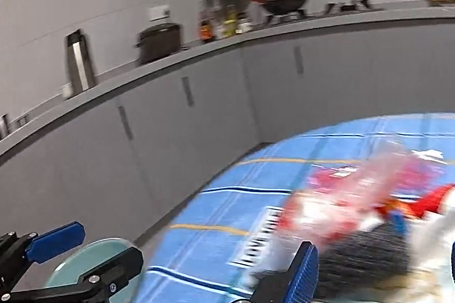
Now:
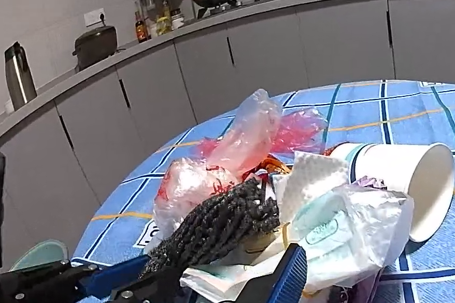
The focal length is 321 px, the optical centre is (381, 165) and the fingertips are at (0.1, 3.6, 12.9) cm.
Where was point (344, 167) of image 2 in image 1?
out of view
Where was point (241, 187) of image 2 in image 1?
[378, 229]
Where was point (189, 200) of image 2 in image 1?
[317, 234]
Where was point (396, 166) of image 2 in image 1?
out of view
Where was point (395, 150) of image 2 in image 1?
out of view
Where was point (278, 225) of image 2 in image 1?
[413, 266]
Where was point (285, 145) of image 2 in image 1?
[400, 182]
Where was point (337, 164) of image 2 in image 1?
out of view
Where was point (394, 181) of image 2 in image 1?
out of view
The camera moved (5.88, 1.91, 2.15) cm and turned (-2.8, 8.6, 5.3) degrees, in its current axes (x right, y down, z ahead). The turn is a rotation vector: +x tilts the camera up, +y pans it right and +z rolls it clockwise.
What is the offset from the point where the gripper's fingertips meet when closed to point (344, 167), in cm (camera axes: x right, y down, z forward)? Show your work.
Match in image 1: out of view, so can't triangulate
Depth ≈ 19.7 cm
Right of the camera = (x - centre x) * depth / focal length = (344 - 381) * 19.7 / 321 = -2.3 cm
Down from the camera = (y - centre y) * depth / focal length = (167 - 165) * 19.7 / 321 = 0.1 cm
Offset = (right, down, depth) - fingertips = (-2.3, 0.1, 19.7) - (0.1, 3.6, 12.9) = (-2.4, -3.5, 6.8) cm
Is that point where the fingertips would close? no
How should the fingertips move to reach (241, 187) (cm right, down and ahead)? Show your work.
Match in image 1: (378, 229)
Lens distortion: too large to triangulate
Depth ≈ 17.6 cm
Right of the camera ≈ -8.2 cm
Down from the camera ≈ 1.3 cm
Offset = (right, down, depth) - fingertips = (-8.2, 1.3, 17.6) - (0.1, 3.6, 12.9) = (-8.3, -2.3, 4.7) cm
Is that point where the fingertips would close? no
